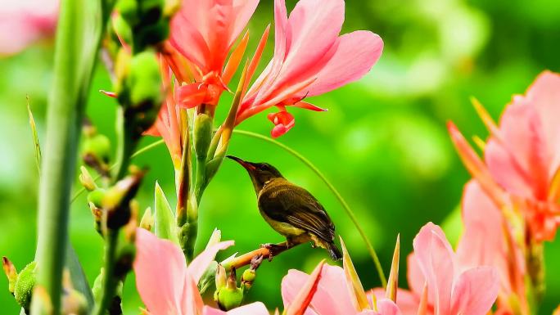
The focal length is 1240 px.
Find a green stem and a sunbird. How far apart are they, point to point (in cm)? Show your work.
Green stem: at (335, 193), depth ≈ 78.2 cm
Sunbird: at (291, 209), depth ≈ 83.8 cm
Gap across the image ≈ 3.0 cm
Depth gap = 83.8 - 78.2 = 5.6 cm
Total distance = √(gap across the image² + depth gap²) = √(3.0² + 5.6²) = 6.4 cm
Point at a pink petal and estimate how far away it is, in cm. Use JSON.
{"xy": [519, 153], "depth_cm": 101.0}
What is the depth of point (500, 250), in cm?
100.4
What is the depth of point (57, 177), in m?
0.57
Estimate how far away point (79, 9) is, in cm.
57.3
